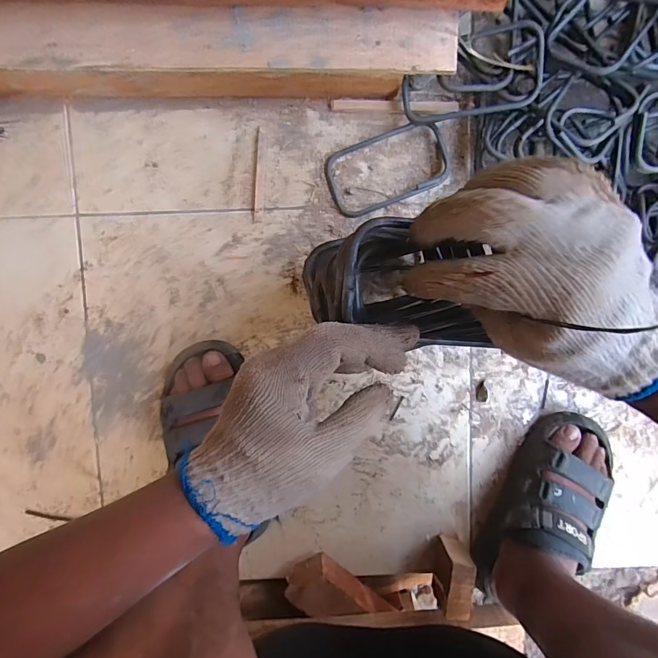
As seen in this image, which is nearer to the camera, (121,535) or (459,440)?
(121,535)

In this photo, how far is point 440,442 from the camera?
20.08 inches

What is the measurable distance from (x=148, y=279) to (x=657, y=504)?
2.468ft

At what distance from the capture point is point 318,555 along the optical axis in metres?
0.496

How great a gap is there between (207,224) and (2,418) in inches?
14.79

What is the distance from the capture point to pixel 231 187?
0.479m

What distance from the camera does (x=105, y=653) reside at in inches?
7.57

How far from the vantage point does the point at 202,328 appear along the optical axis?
19.44 inches

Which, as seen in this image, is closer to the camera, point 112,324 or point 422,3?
point 422,3

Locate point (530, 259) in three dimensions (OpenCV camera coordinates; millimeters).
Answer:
(99, -34, 187)

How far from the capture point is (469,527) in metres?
0.520

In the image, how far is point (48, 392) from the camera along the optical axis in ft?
1.644

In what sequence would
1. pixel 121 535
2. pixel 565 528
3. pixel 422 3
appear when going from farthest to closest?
pixel 565 528
pixel 422 3
pixel 121 535

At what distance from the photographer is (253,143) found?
471mm

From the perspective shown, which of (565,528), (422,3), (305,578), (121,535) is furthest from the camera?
(305,578)

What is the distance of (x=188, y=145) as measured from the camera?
1.550 feet

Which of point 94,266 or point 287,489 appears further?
point 94,266

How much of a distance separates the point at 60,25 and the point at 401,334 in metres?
0.477

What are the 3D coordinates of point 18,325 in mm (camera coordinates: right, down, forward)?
(-405, -4, 495)

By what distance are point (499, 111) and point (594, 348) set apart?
14.46 inches

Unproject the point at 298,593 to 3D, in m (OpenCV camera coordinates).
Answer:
(-0.038, 0.330, 0.474)

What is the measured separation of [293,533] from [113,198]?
50.1cm

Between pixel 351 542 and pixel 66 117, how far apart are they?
660 millimetres
